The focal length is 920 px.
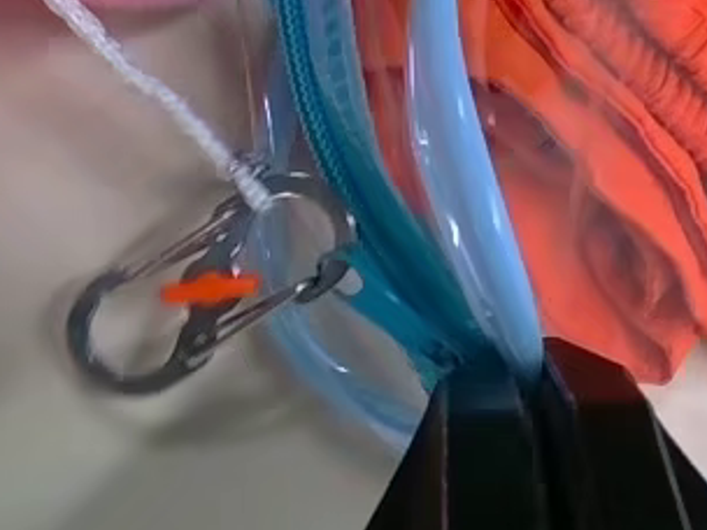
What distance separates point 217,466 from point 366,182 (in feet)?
0.148

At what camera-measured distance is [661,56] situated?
0.134 meters

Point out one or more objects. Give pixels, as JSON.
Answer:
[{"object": "small metal clip", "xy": [194, 298]}]

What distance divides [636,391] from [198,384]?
2.47 inches

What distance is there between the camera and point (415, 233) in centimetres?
9.3

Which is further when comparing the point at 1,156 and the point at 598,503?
the point at 1,156

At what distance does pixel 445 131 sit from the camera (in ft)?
0.297

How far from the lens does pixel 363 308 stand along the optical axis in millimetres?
103

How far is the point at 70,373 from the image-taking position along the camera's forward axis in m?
0.119

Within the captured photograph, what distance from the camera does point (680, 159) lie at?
0.139 meters

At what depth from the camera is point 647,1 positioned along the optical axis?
133 millimetres

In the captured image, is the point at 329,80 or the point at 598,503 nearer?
the point at 598,503

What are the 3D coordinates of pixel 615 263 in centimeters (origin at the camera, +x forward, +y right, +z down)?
(14.2, 4.2, 0.0)

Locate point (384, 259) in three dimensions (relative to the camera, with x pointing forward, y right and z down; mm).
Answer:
(97, 3, -1)

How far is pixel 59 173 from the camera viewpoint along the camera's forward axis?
0.122 m

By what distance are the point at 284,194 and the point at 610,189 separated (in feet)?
0.177

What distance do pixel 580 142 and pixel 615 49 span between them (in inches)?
0.58
